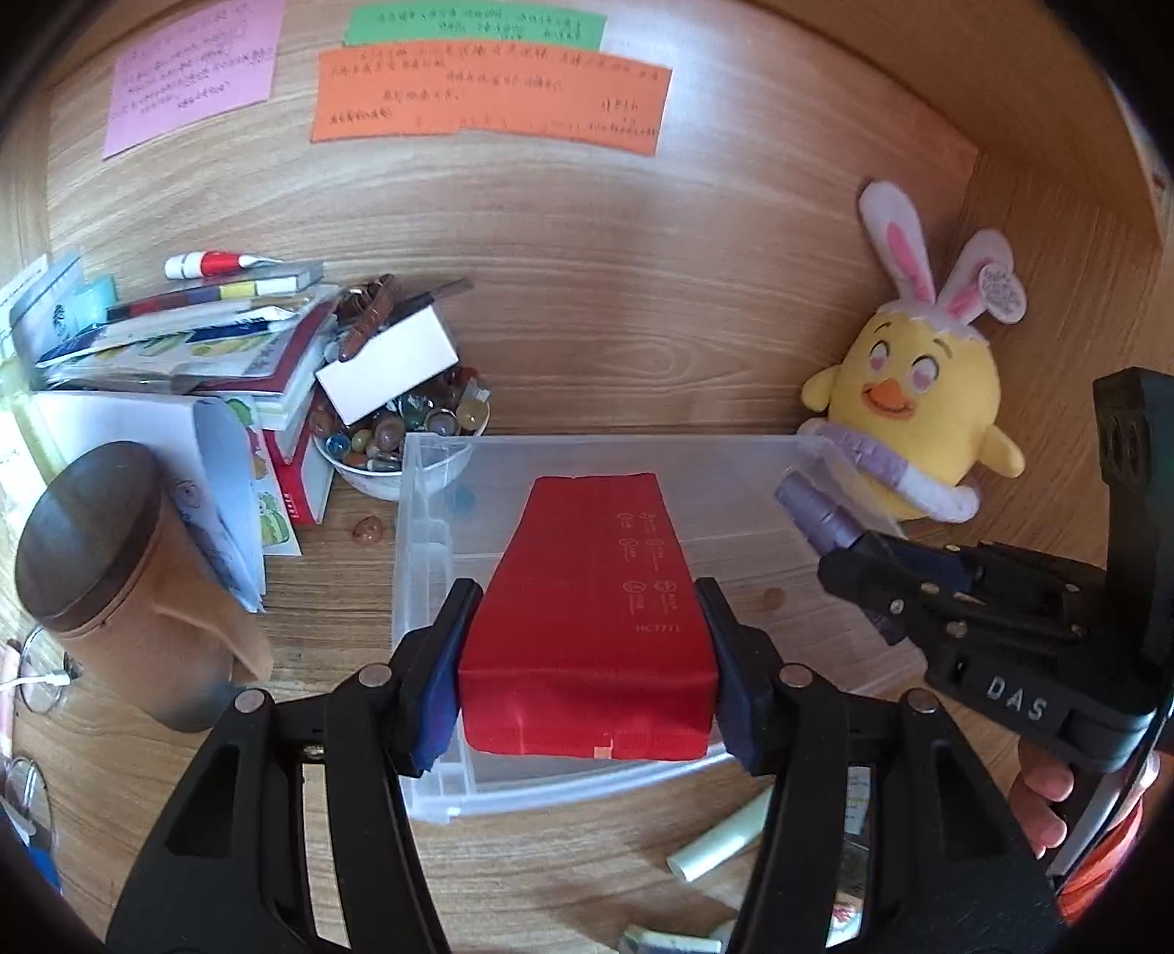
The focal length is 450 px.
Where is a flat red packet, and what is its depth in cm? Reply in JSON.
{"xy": [591, 624], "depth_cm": 9.6}
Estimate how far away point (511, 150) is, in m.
0.212
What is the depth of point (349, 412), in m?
0.215
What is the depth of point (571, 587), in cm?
11.0
